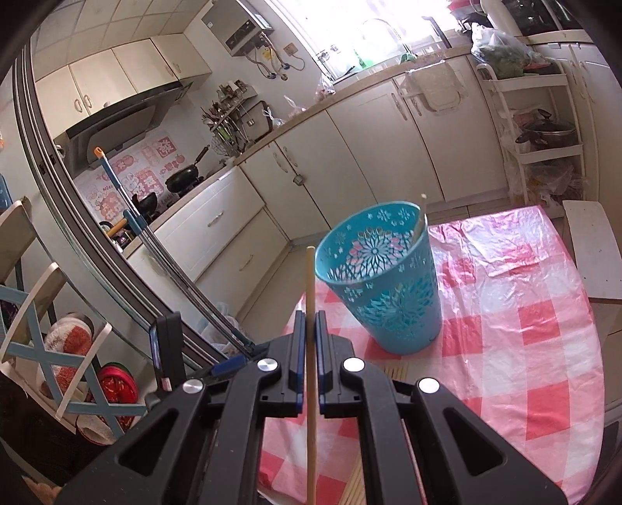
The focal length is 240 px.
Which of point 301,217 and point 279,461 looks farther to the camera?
point 301,217

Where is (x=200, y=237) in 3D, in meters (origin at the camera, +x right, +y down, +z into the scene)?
(-0.567, -0.121, 1.131)

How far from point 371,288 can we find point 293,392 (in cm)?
13.2

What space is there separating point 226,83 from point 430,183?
5.442 feet

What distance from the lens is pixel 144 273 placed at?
892 mm

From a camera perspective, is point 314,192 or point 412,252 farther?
point 314,192

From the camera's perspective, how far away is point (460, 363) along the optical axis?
20.8cm

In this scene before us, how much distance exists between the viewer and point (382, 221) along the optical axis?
272 millimetres

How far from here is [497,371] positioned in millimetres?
171

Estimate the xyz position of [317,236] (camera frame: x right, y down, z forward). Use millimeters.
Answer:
(45, -153, 1522)

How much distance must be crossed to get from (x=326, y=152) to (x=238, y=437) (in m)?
1.336

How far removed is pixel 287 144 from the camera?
126.7 cm

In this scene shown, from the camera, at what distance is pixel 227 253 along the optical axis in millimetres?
1290

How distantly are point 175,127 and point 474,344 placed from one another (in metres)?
2.239

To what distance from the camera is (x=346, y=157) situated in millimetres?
1185

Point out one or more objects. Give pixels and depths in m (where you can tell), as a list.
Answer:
- red-and-white checked tablecloth [524,349]
- single wooden chopstick [310,388]
- teal perforated basket [382,288]: 0.187 m

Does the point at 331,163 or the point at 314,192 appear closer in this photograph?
the point at 331,163

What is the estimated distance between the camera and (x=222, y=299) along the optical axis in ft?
3.930
